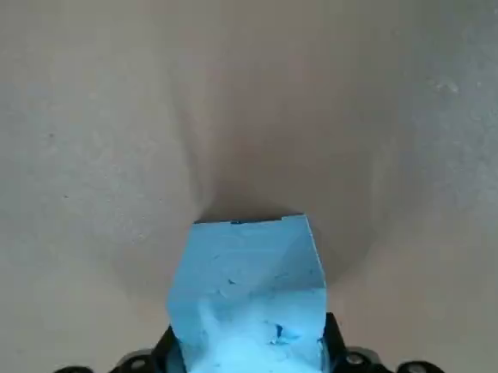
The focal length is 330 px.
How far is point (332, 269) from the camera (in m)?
0.183
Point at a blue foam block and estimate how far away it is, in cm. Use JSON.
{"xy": [246, 297], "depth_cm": 11.5}
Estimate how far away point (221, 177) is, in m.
0.155
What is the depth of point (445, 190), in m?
0.164
